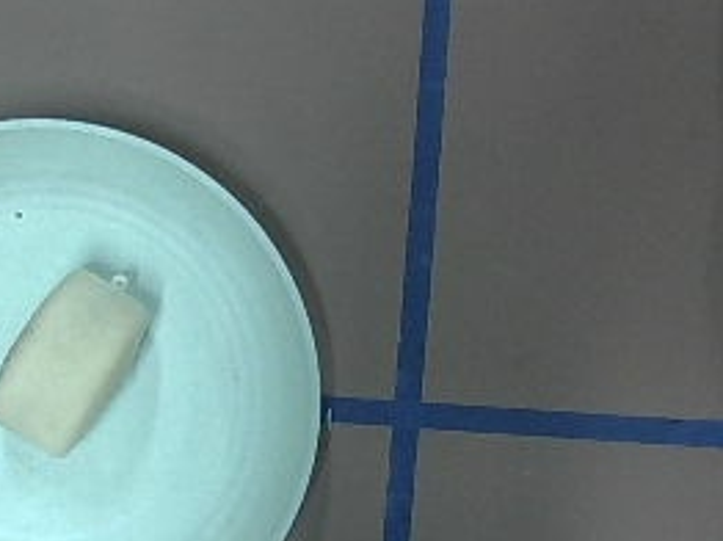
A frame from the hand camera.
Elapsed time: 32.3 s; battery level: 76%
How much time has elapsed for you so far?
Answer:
32.3 s have elapsed.
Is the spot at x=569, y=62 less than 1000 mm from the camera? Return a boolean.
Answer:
true
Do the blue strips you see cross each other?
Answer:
Yes, the two blue strips cross.
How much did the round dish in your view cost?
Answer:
I can't tell its price from the photo.
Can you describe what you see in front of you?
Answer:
I see part of a pale turquoise round dish on the left, with a cream-coloured, roughly rectangular object resting in it. The dish sits on a grey surface marked with strips of blue tape that cross each other.
